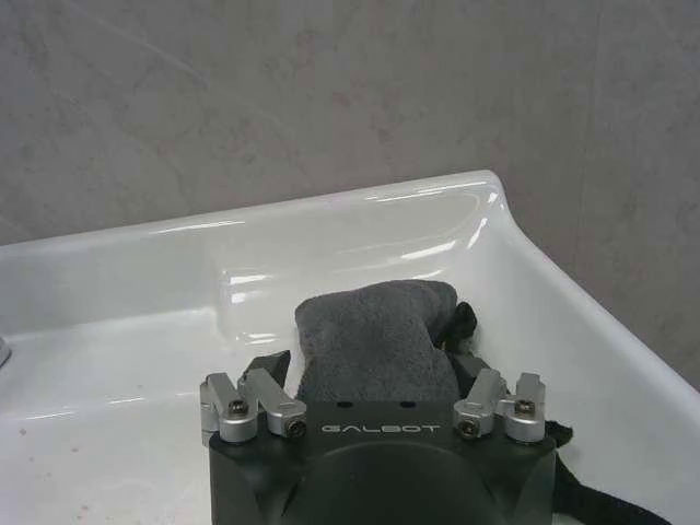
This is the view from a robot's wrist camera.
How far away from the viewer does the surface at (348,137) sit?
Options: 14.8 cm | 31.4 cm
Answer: 31.4 cm
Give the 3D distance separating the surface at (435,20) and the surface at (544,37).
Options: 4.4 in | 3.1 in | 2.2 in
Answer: 3.1 in
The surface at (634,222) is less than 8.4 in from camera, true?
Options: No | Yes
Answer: No
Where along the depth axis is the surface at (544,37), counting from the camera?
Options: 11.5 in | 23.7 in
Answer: 11.5 in
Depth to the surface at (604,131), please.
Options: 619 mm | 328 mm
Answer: 328 mm
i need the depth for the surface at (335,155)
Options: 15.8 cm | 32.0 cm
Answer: 32.0 cm
